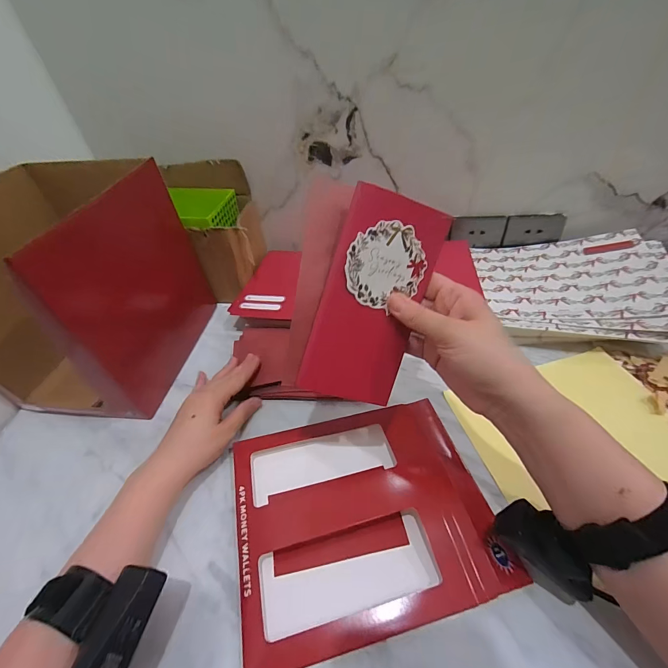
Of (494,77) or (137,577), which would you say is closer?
(137,577)

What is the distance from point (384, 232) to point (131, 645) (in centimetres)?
34.3

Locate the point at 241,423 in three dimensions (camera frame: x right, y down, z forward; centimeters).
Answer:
(-10.9, 10.6, 39.6)

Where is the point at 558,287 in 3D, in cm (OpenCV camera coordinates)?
(31.7, -6.6, 47.4)

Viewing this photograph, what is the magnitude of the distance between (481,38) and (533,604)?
58.4 cm

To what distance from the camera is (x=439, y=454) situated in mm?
344

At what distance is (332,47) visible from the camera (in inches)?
16.63

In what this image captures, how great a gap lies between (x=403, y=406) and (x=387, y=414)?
0.02m

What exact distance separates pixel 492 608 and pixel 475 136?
538 mm

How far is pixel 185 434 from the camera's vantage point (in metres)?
0.34

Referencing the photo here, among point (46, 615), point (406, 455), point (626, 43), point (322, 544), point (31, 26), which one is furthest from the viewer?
point (31, 26)

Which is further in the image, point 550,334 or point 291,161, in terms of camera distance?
point 291,161

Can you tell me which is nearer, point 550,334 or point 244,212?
point 550,334

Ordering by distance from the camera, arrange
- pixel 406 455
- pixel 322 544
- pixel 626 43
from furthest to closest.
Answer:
pixel 626 43 → pixel 406 455 → pixel 322 544

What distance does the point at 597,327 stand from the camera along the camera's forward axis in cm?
41.9

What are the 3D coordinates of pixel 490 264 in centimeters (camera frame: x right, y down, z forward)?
(24.7, -10.9, 53.0)

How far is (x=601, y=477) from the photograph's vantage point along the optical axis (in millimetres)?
218

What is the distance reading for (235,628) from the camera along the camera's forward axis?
276 mm

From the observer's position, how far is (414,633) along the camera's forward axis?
26.4 cm

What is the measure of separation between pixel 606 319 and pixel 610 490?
291 millimetres

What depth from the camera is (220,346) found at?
1.668 feet

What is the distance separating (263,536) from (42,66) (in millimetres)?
690

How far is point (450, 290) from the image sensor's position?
273mm
